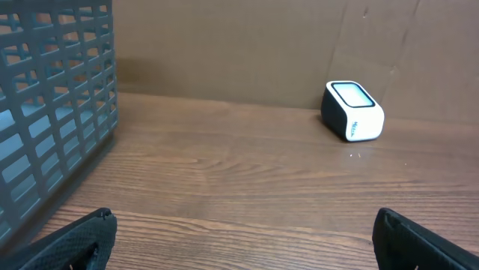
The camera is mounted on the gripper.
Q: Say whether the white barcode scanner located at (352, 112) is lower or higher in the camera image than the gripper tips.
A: higher
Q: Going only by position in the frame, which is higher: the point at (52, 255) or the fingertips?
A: the fingertips
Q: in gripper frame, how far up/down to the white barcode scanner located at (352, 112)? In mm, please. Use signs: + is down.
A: 88
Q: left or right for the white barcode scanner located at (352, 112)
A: right
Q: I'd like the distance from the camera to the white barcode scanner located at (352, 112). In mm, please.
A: 456
